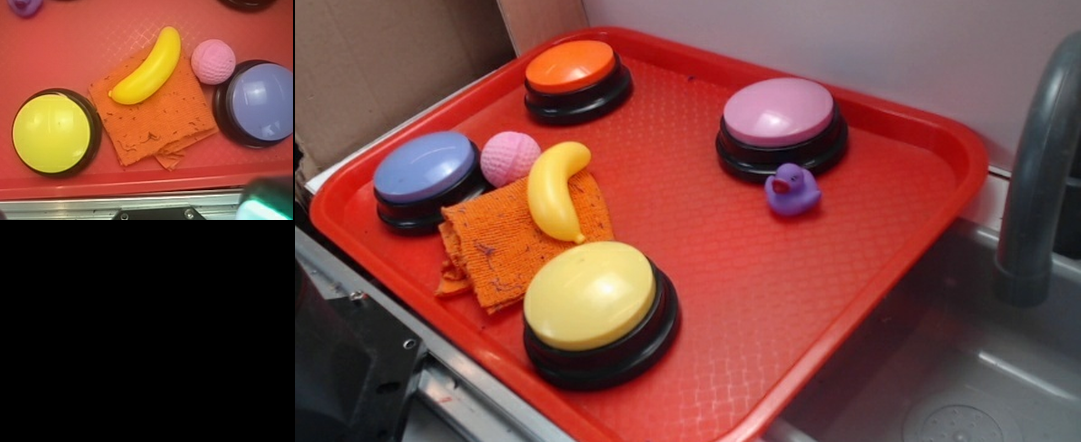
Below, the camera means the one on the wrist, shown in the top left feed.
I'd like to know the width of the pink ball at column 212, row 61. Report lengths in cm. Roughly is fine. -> 4 cm
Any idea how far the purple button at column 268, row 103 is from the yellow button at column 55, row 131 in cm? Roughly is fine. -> 19 cm
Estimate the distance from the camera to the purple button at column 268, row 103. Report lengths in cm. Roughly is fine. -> 27 cm
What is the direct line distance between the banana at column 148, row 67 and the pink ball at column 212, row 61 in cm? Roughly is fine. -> 6 cm
